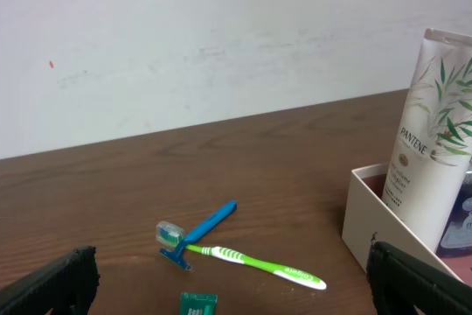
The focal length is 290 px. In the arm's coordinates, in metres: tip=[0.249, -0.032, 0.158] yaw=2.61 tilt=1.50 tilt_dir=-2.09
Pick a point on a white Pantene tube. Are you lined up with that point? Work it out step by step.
White Pantene tube: pixel (458, 74)
Where the gripper would land if lowered vertically: below the image
Gap right in the image ≈ 0.145 m
Gap up in the image ≈ 0.111 m
Image right, in the arm's axes = (cos(yaw), sin(yaw)) = (cos(2.61), sin(2.61)) = (-0.862, 0.507)
Image up, in the arm's axes = (-sin(yaw), cos(yaw)) = (-0.507, -0.862)
Move = gap right × image right + gap up × image up = 0.145 × (-0.862, 0.507) + 0.111 × (-0.507, -0.862) = (-0.181, -0.022) m
New position = tip + move = (0.249, -0.032) + (-0.181, -0.022) = (0.068, -0.054) m
Length of the move = √((-0.181)² + (-0.022)²) = 0.182 m
Lined up (within 0.02 m)? 0.182 ≥ 0.02, so no
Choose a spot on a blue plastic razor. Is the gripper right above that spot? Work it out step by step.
Blue plastic razor: pixel (227, 209)
Where the gripper would land if lowered vertically: below the image
Gap right in the image ≈ -0.014 m
Gap up in the image ≈ 0.215 m
Image right, in the arm's axes = (cos(yaw), sin(yaw)) = (cos(2.61), sin(2.61)) = (-0.862, 0.507)
Image up, in the arm's axes = (-sin(yaw), cos(yaw)) = (-0.507, -0.862)
Move = gap right × image right + gap up × image up = -0.014 × (-0.862, 0.507) + 0.215 × (-0.507, -0.862) = (-0.097, -0.192) m
New position = tip + move = (0.249, -0.032) + (-0.097, -0.192) = (0.152, -0.224) m
Length of the move = √((-0.097)² + (-0.192)²) = 0.215 m
Lined up (within 0.02 m)? 0.215 ≥ 0.02, so no
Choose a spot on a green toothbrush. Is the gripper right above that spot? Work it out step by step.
Green toothbrush: pixel (169, 232)
Where the gripper would land if lowered vertically: below the image
Gap right in the image ≈ -0.078 m
Gap up in the image ≈ 0.169 m
Image right, in the arm's axes = (cos(yaw), sin(yaw)) = (cos(2.61), sin(2.61)) = (-0.862, 0.507)
Image up, in the arm's axes = (-sin(yaw), cos(yaw)) = (-0.507, -0.862)
Move = gap right × image right + gap up × image up = -0.078 × (-0.862, 0.507) + 0.169 × (-0.507, -0.862) = (-0.018, -0.185) m
New position = tip + move = (0.249, -0.032) + (-0.018, -0.185) = (0.231, -0.217) m
Length of the move = √((-0.018)² + (-0.185)²) = 0.186 m
Lined up (within 0.02 m)? 0.186 ≥ 0.02, so no
